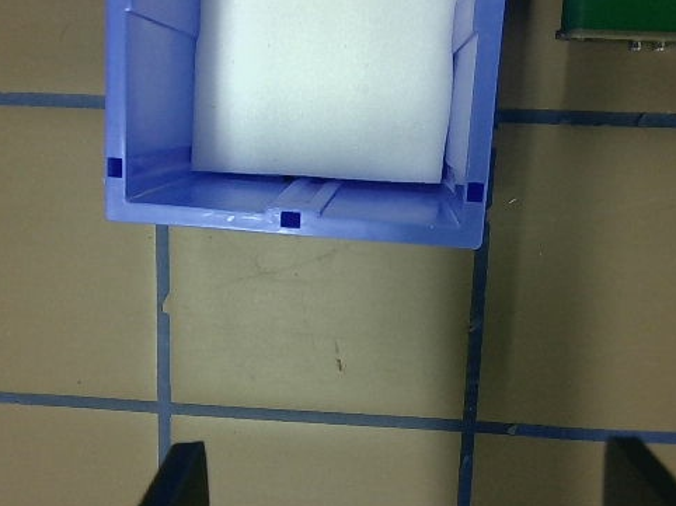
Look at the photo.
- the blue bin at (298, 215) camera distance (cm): 34.1
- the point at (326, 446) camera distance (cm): 52.1
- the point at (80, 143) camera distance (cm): 48.6
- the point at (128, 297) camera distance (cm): 51.0
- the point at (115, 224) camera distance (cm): 49.8
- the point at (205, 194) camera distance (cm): 39.7
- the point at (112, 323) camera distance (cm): 51.6
